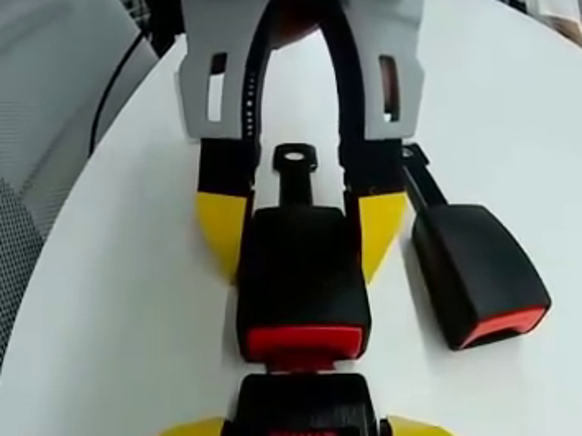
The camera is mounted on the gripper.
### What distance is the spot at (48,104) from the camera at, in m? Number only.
0.275

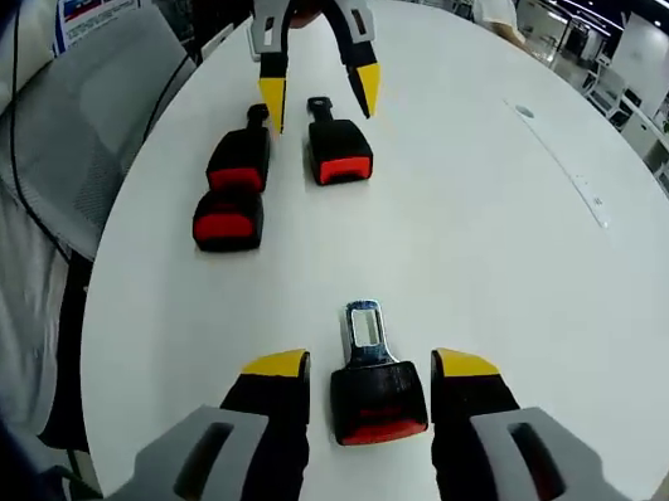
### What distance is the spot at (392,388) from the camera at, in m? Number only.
0.125

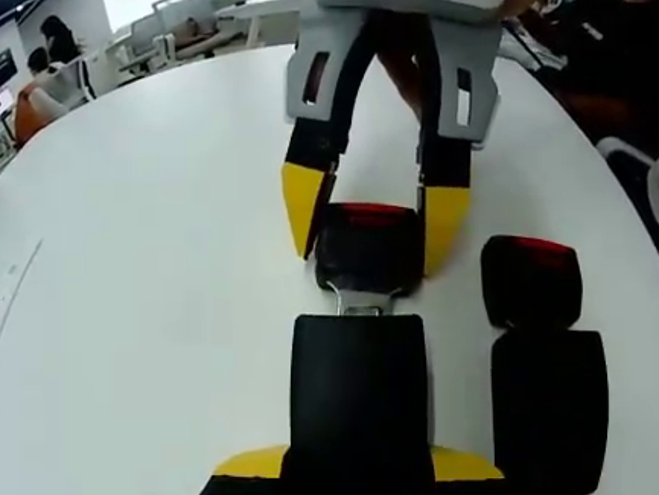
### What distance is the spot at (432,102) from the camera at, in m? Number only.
0.133

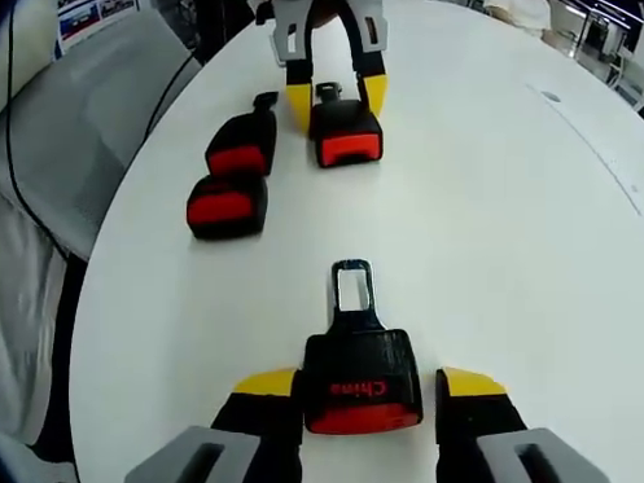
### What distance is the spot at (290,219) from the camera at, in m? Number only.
0.185

